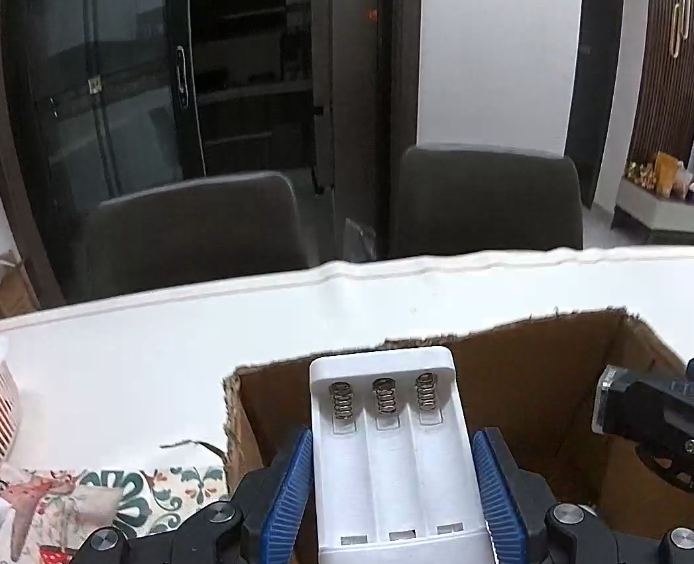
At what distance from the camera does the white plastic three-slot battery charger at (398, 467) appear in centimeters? 11
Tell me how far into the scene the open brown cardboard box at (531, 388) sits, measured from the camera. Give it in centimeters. 23
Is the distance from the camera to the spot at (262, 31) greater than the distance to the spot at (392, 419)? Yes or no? yes
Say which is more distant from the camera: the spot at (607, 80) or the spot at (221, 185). spot at (607, 80)
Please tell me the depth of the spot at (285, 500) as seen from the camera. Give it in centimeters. 9
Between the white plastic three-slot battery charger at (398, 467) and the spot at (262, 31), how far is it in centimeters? 337
